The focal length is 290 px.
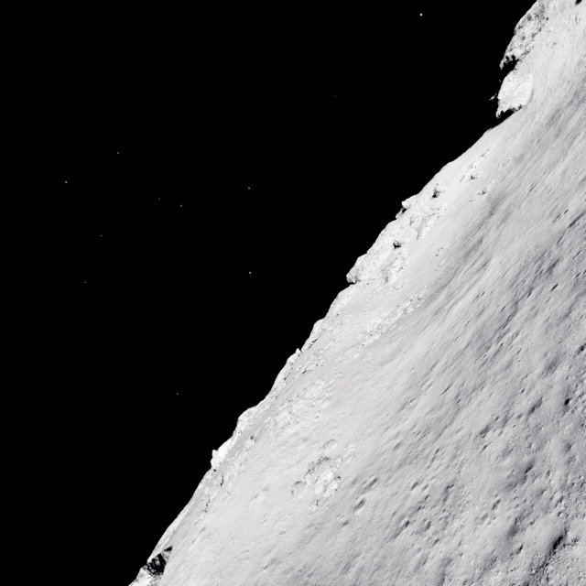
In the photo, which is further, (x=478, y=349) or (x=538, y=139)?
(x=538, y=139)

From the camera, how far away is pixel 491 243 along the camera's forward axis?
27453 millimetres

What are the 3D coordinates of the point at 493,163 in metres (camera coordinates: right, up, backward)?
(40.80, 26.42, -59.75)

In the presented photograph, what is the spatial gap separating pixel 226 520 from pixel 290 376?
2199 cm

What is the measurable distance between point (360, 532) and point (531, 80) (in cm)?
9485

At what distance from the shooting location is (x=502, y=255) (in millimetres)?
22266

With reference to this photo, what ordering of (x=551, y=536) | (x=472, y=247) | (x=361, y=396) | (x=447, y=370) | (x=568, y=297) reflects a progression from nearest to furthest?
(x=551, y=536) < (x=568, y=297) < (x=447, y=370) < (x=361, y=396) < (x=472, y=247)

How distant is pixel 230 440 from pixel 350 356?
26111 millimetres

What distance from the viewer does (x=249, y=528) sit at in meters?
20.5

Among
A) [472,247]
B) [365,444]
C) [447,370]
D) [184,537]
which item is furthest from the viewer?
[472,247]

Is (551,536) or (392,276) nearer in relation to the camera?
(551,536)

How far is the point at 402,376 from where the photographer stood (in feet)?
69.9

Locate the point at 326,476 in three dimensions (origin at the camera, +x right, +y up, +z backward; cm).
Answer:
(202, -1111, -1773)

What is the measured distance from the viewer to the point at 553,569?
5.84m

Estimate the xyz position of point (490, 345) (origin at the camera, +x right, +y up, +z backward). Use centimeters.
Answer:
(964, -257, -1431)

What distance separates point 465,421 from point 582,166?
22513mm

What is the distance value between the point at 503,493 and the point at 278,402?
3250 centimetres

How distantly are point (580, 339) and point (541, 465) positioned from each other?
4.55 meters

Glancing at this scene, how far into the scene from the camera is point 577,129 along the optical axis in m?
29.4

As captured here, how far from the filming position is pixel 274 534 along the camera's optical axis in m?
17.8

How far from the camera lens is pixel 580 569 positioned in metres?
5.46

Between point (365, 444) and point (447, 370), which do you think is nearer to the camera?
point (447, 370)

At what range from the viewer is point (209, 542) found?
934 inches
